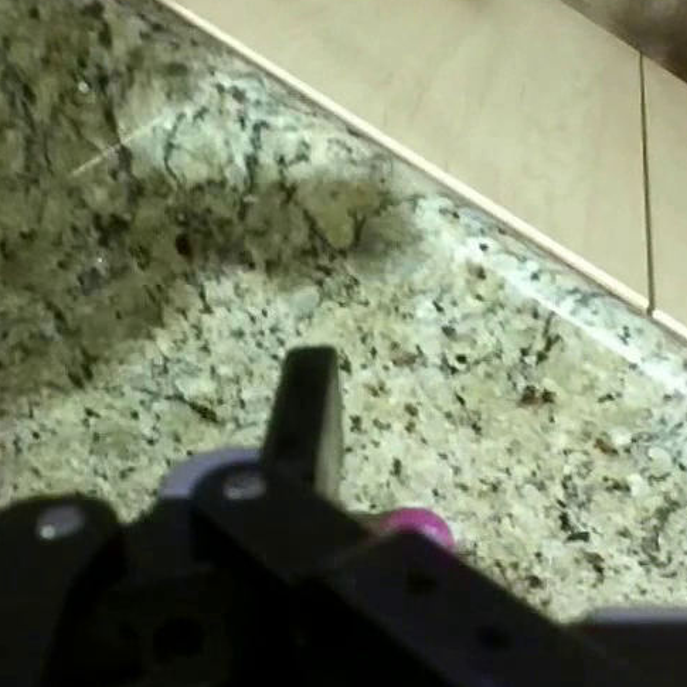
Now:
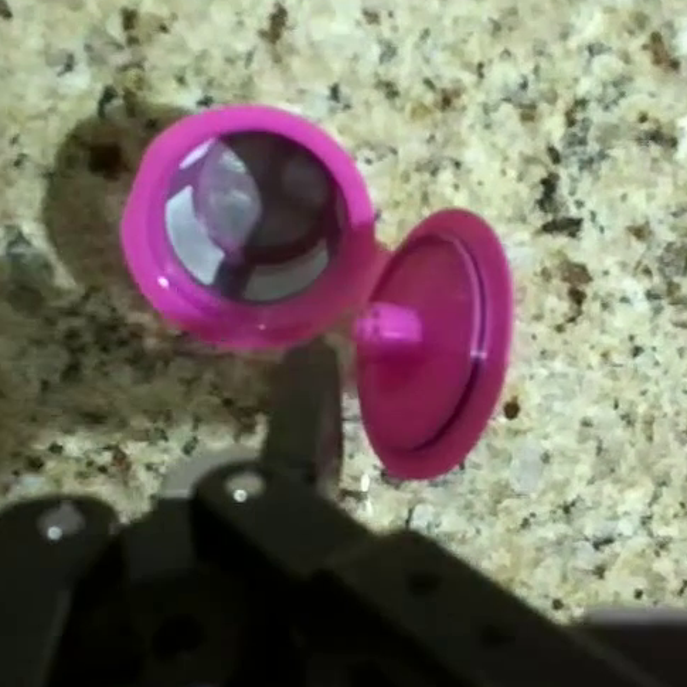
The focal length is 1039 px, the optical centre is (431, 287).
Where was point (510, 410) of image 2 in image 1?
hidden
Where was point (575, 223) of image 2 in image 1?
[586, 535]
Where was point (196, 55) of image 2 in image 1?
[363, 488]
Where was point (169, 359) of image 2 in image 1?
hidden
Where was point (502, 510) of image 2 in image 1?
hidden
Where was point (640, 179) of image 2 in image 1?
[616, 509]
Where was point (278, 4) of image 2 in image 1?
[396, 459]
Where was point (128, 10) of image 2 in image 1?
hidden
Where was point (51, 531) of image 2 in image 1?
on the gripper
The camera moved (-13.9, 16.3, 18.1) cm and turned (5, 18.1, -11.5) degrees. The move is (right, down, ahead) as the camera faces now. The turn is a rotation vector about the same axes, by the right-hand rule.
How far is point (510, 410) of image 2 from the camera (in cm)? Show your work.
Same point in image 1: hidden, so can't triangulate
Estimated depth ≈ 28.0 cm
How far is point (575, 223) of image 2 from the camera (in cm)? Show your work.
Same point in image 1: (586, 535)
Lens distortion: small
With the camera's turn undone = (586, 535) rotated by (-5, -18.1, 11.5) degrees = (192, 630)
Shift in y = 630 - 223 = 407 px
Pixels from centre = 630 - 287 = 343 px
Depth = (focal length · move down - pixels from centre · move ahead) / shift = (1039 · 16.3 - 343 · 18.1) / 407 = (16935.7 - 6208.3) / 407 = 10727.4 / 407 = 26.4 cm
